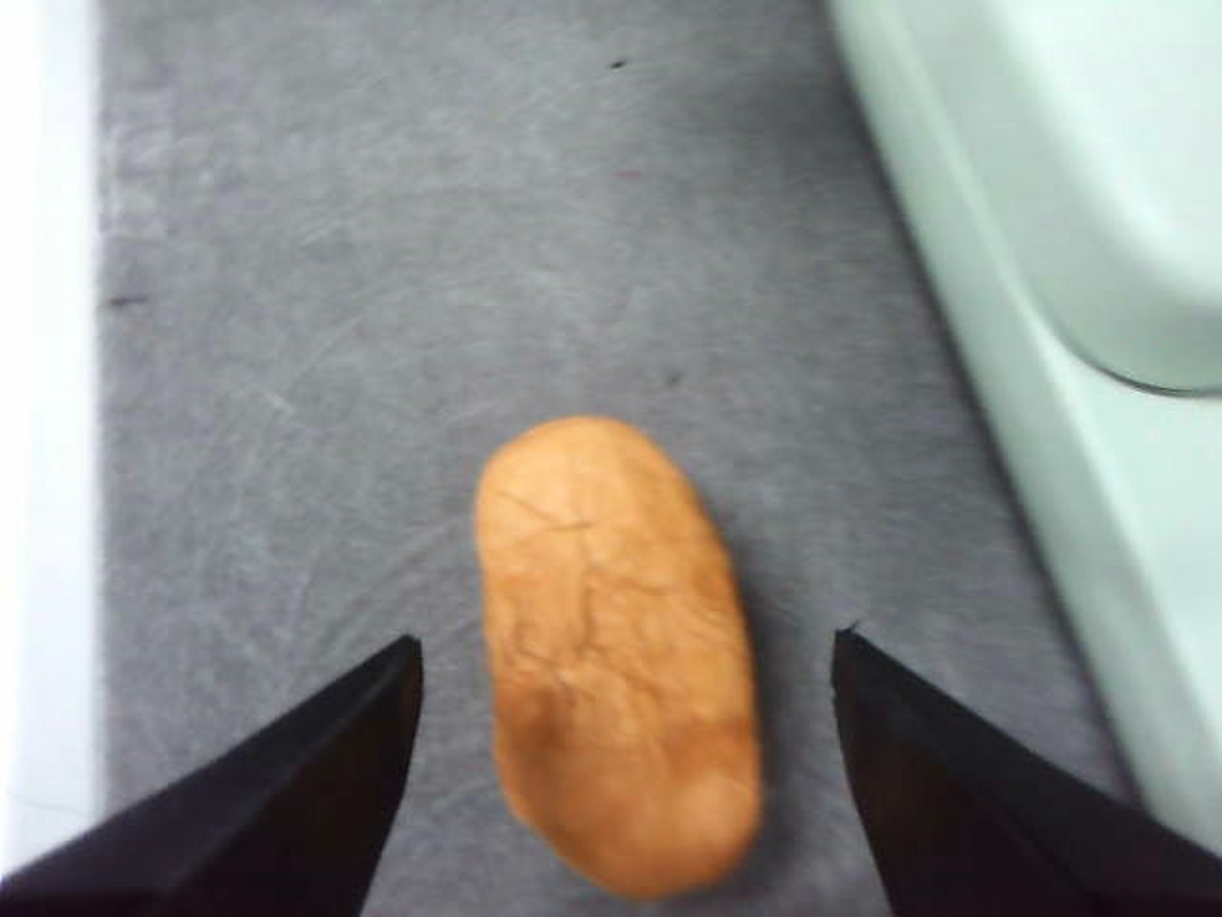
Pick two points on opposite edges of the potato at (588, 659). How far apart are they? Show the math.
Real span ≈ 4.7 cm
Endpoints: (490, 668), (750, 646)
Apparent span = sqrt((750 - 490)^2 + (668 - 646)^2) = 261 px
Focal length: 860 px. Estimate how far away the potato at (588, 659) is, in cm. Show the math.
Distance = focal length * real span / apparent span = 860 * 4.7 / 261 = 15.5 cm
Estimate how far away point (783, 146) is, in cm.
25.2
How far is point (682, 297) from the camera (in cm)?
23.1
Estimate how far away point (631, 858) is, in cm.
13.8
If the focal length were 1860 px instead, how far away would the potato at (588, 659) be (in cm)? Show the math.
Distance = focal length * real span / apparent span = 1860 * 4.7 / 261 = 33.5 cm
